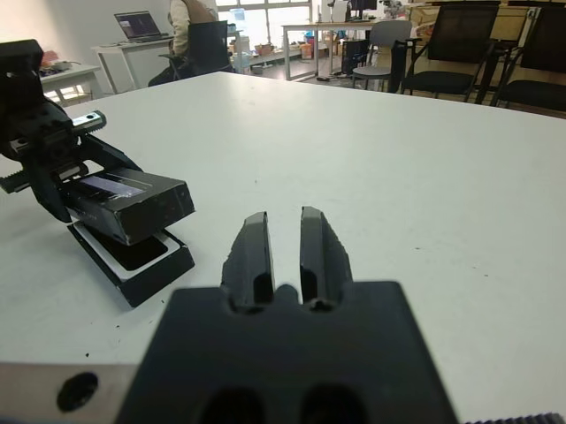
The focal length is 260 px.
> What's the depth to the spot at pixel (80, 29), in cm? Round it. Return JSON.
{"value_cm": 277}
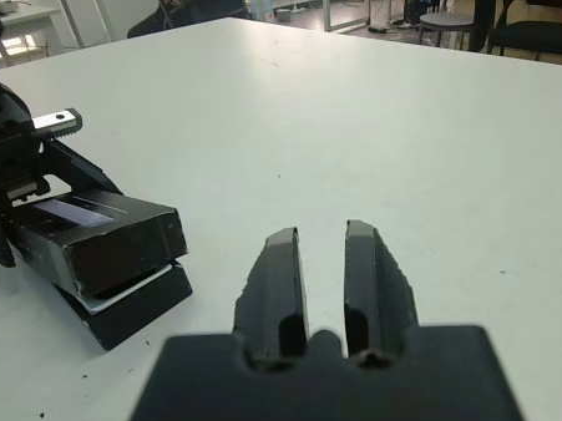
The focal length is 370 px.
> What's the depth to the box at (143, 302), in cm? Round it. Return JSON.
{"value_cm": 19}
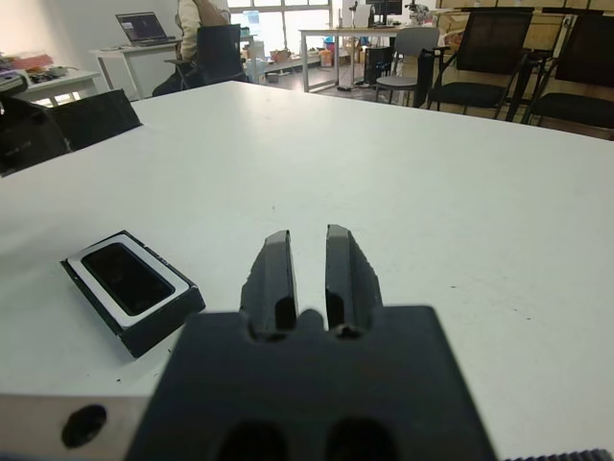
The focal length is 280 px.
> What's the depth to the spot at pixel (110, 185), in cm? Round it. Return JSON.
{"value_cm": 36}
